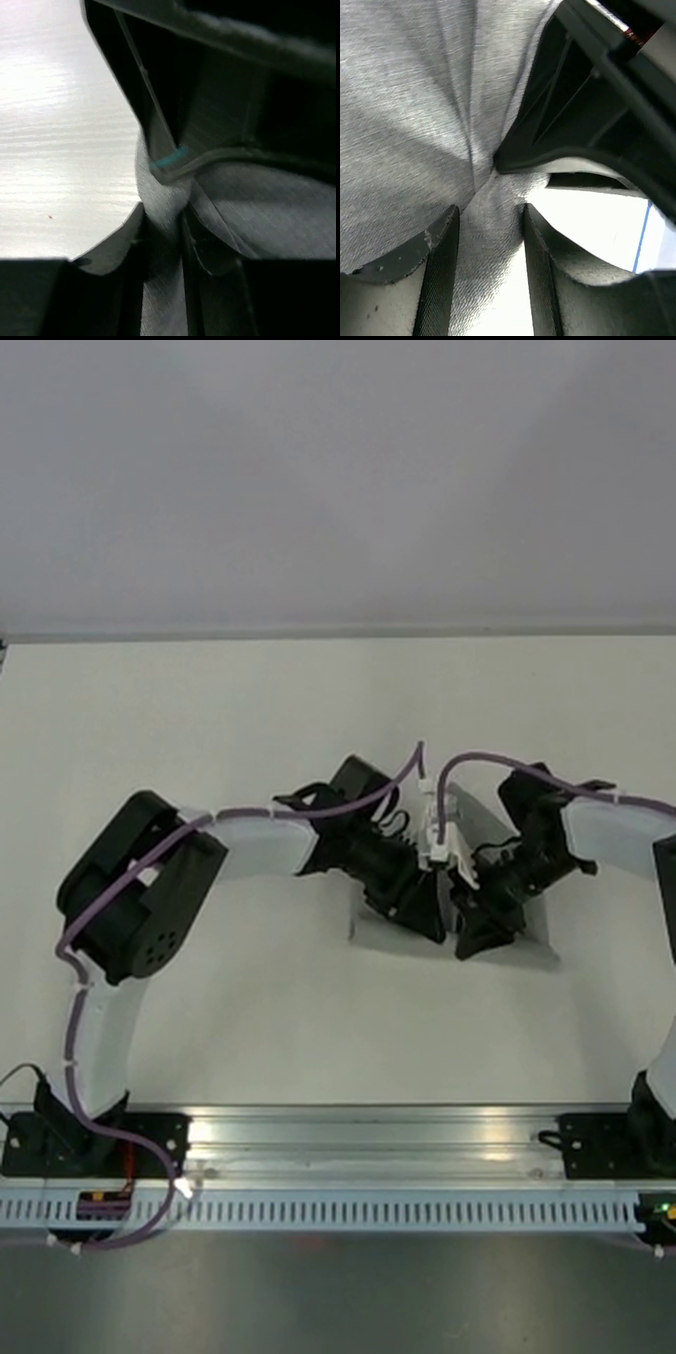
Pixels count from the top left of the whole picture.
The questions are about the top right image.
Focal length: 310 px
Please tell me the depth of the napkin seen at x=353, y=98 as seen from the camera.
approx. 11.1cm

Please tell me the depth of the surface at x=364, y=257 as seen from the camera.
approx. 12.1cm

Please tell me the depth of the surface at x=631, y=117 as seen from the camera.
approx. 8.2cm

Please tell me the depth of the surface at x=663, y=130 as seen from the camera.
approx. 7.1cm

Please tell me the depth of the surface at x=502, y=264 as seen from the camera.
approx. 16.4cm

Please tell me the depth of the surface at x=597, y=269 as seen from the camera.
approx. 7.5cm

